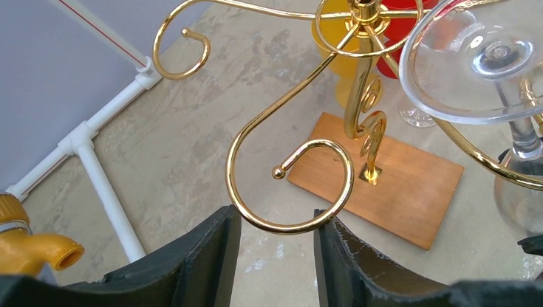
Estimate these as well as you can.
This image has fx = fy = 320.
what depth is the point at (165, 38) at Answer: 25.1 inches.
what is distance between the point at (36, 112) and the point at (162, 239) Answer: About 12.4 inches.
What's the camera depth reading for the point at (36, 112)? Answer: I'd say 22.4 inches.
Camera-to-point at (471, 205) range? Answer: About 15.7 inches.
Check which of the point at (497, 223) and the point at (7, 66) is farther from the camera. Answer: Looks like the point at (7, 66).
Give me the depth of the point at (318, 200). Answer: Maybe 18.3 inches.
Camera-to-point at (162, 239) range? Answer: 20.7 inches.
